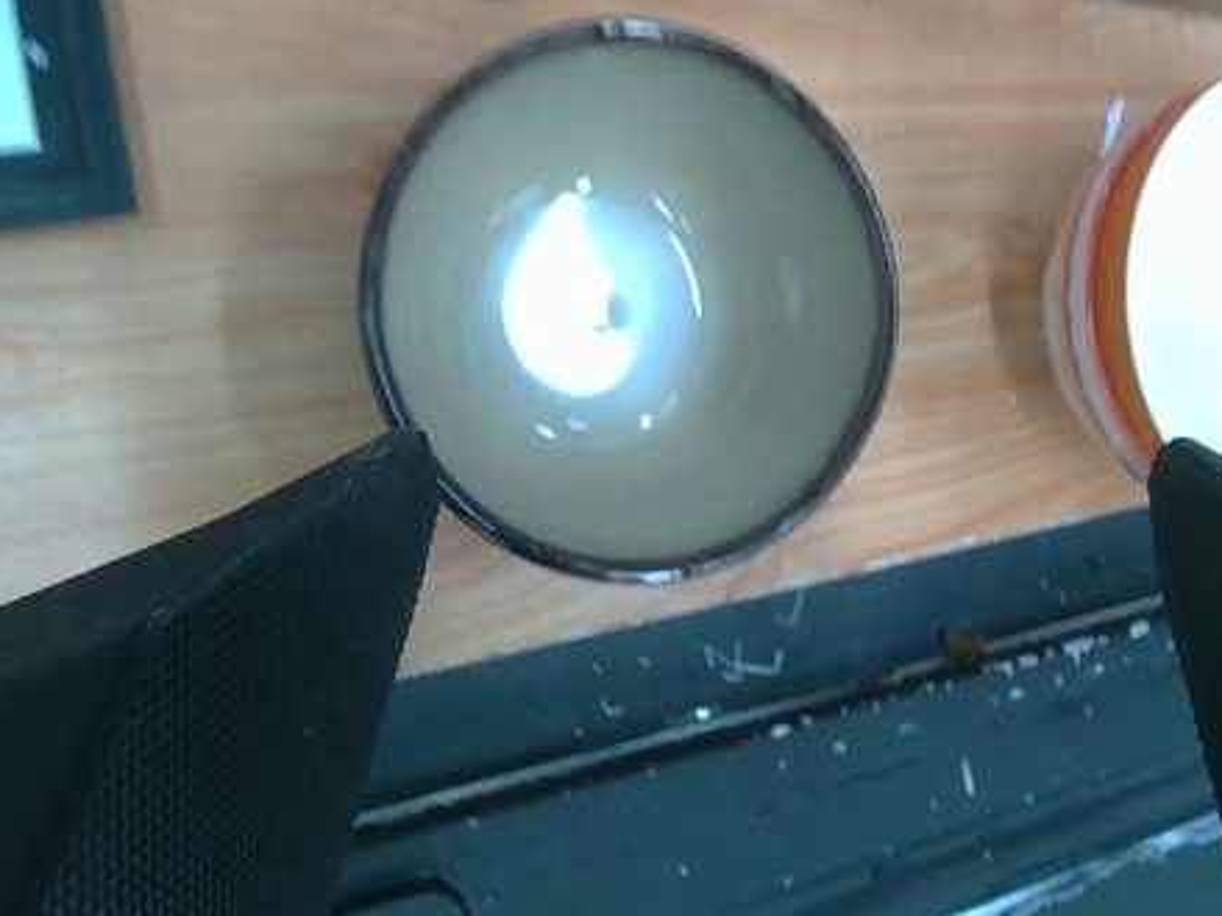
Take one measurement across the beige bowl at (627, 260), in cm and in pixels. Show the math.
Actual span ≈ 11.0 cm
Edge pixels: (471, 74), (790, 527)
Apparent span = √((790 - 471)² + (527 - 74)²) = 554 px
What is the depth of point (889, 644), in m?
0.34
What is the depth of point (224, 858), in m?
0.10
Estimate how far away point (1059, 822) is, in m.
0.34
